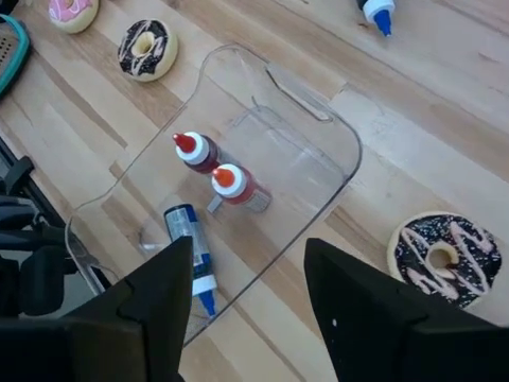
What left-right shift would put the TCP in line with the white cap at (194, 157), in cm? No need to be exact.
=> Something like 3 cm to the left.
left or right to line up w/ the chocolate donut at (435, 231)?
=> Right for the chocolate donut at (435, 231).
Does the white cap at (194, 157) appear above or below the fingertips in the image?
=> In the image, the white cap at (194, 157) is above the fingertips.
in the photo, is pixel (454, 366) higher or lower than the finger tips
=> Pixel (454, 366) is lower in the photo.
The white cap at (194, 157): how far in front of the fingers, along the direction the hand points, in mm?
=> The white cap at (194, 157) is 207 mm ahead.
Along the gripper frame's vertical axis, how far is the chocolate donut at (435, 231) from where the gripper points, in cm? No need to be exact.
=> It's 8 cm down.
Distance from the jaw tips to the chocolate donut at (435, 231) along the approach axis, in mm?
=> Approximately 169 mm.
